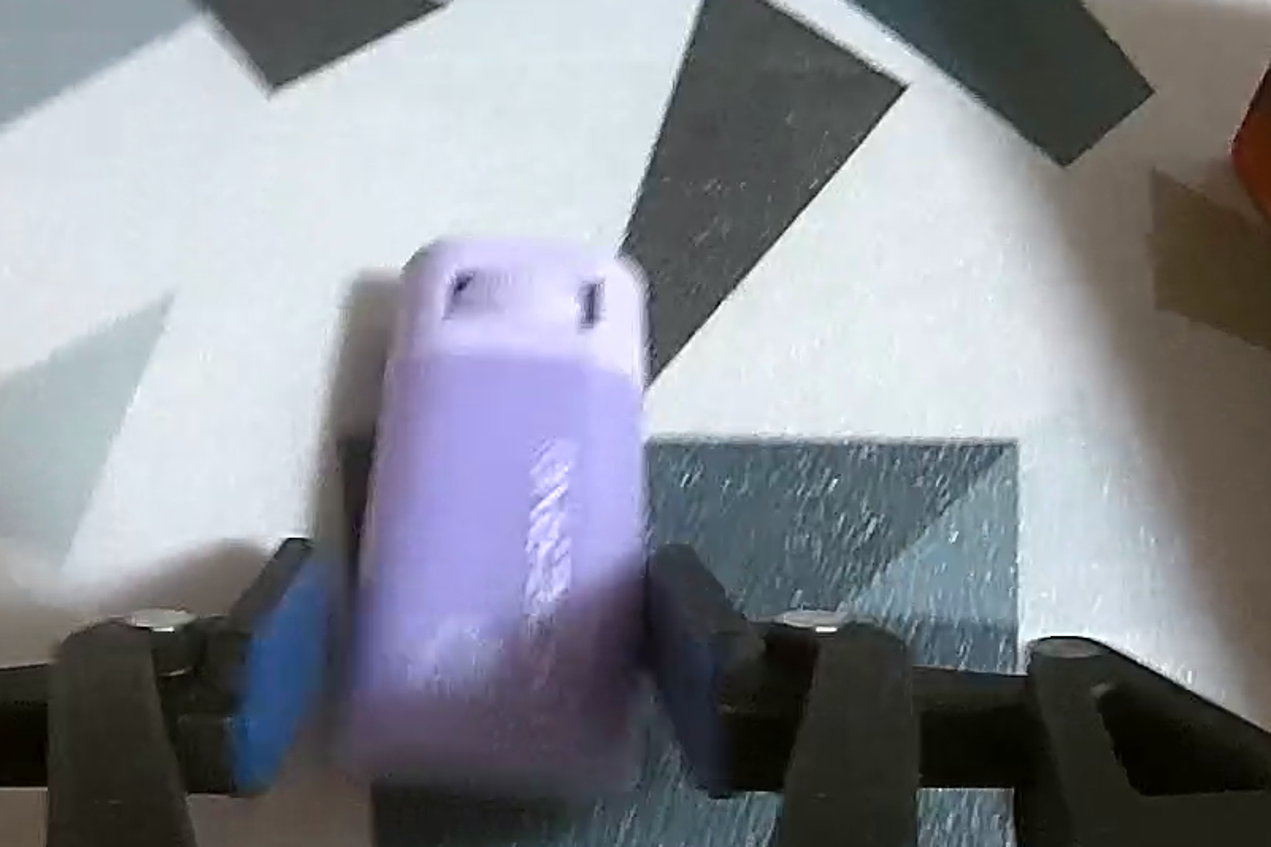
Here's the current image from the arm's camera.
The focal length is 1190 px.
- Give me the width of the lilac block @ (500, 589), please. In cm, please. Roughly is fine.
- 4 centimeters
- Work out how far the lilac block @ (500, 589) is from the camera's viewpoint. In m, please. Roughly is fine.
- 0.15 meters
